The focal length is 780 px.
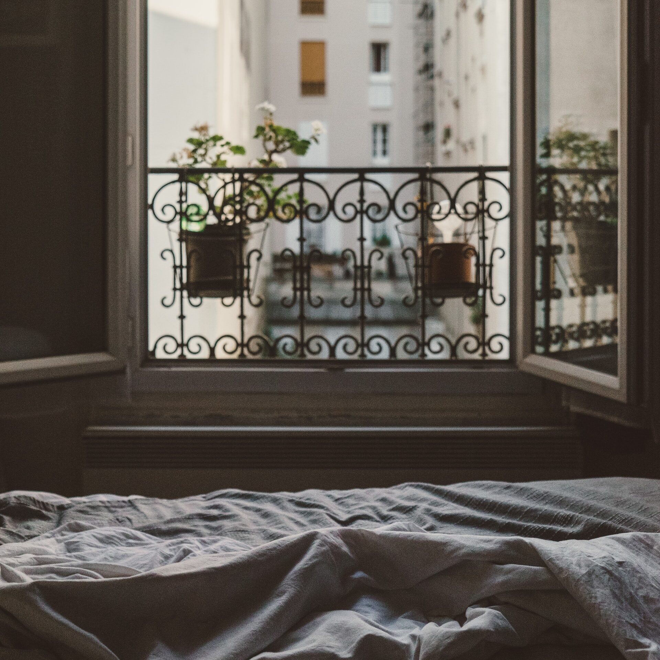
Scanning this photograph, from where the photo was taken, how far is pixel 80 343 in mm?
2754

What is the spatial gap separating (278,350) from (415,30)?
1548 cm

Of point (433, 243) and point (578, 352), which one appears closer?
point (578, 352)

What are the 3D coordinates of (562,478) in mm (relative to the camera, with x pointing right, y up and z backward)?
(947, -605, -3191)

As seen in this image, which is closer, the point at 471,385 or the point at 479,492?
the point at 479,492

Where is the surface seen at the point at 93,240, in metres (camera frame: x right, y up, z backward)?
(-0.84, 0.32, -2.80)

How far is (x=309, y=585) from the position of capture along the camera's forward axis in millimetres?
1172

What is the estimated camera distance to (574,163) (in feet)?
9.45

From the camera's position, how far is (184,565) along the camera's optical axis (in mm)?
1177

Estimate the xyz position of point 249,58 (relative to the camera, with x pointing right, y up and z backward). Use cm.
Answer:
(-115, 388, -1120)

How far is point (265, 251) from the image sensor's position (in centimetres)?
1759

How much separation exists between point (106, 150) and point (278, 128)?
173 centimetres

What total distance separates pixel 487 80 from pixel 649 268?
761cm

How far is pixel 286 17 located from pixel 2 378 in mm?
24064

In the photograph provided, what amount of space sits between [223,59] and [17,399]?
13.9 feet

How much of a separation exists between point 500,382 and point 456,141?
34.4 feet

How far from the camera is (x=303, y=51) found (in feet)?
81.5

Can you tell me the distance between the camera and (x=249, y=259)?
3.61 metres

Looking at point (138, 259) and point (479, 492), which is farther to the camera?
point (138, 259)

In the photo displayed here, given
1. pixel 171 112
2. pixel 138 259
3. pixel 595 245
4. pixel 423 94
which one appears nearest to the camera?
pixel 595 245

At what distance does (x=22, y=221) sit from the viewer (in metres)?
2.67

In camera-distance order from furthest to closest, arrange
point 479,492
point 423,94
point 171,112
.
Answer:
point 423,94, point 171,112, point 479,492

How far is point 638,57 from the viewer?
2.26 meters
